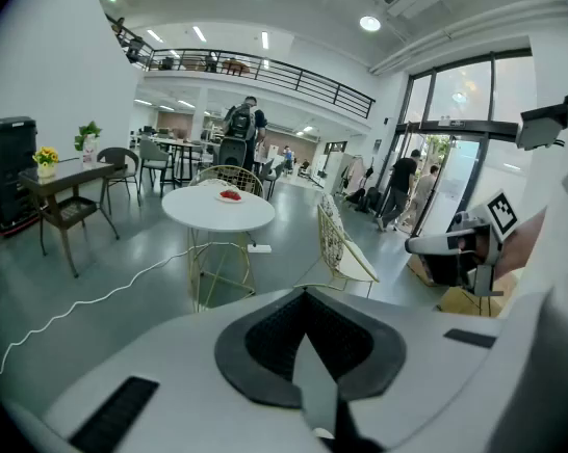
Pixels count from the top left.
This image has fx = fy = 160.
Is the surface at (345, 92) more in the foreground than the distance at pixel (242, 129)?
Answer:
no
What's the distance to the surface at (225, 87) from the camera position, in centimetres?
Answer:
The surface at (225, 87) sits about 344.0 cm away.
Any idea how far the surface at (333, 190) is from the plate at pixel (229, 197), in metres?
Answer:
That's roughly 5.104 m.
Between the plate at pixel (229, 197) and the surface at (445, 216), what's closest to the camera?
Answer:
The plate at pixel (229, 197) is closer to the camera.
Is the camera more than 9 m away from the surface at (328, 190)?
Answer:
no
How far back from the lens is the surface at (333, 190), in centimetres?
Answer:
Somewhere near 529.2 cm.
